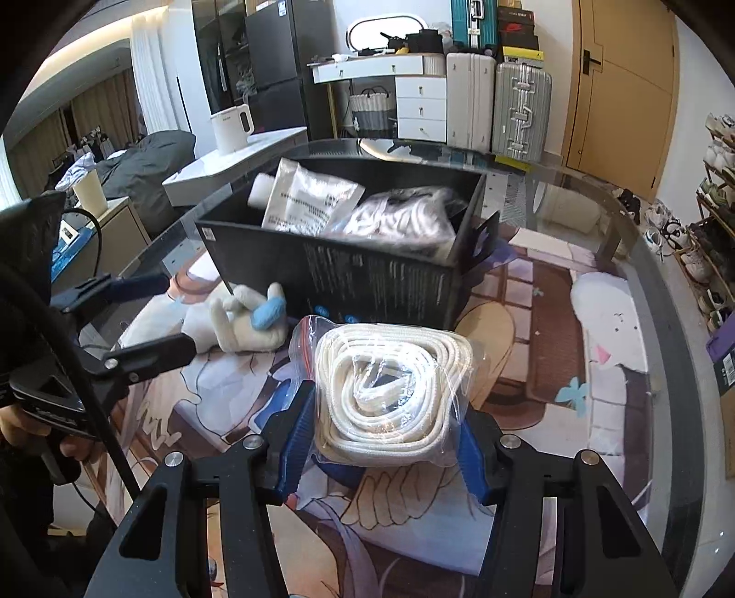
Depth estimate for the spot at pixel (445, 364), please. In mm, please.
107
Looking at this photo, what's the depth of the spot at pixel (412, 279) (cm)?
12.0
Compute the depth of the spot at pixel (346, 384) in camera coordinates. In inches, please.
4.5
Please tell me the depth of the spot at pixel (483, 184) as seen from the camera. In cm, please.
16.3
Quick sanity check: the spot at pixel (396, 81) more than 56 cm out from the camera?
yes
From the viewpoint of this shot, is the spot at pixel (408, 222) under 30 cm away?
yes
